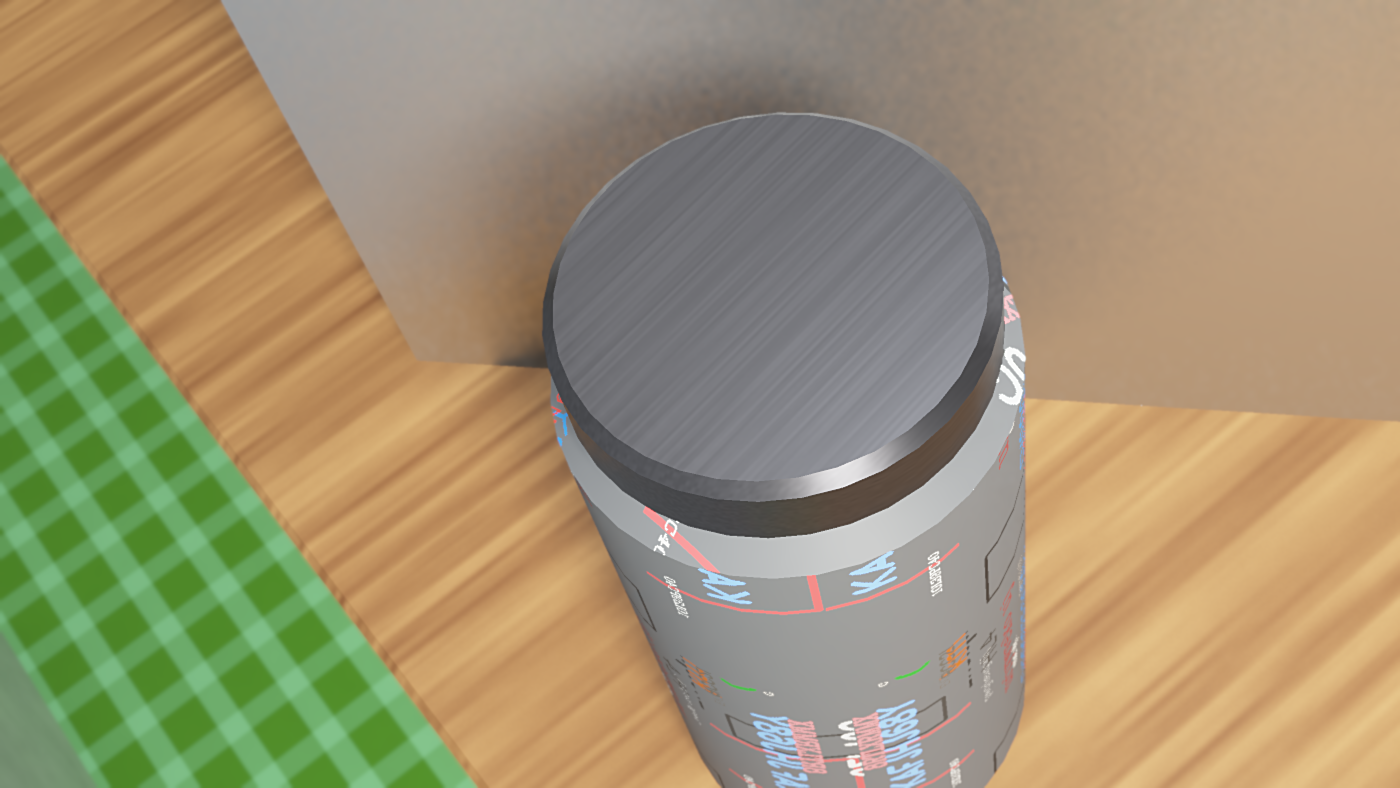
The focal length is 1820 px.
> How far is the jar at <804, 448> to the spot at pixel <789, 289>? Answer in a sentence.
In the real scene, the jar at <804, 448> and the spot at pixel <789, 289> are separated by 2.6 cm, point to point.
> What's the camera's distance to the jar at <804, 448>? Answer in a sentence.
The camera is separated from the jar at <804, 448> by 24.2 cm.
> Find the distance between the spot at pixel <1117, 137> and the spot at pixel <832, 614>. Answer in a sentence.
The straight-line distance between the spot at pixel <1117, 137> and the spot at pixel <832, 614> is 11.6 cm.
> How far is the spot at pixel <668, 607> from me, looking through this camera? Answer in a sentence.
The z-distance from the camera to the spot at pixel <668, 607> is 28.0 cm.
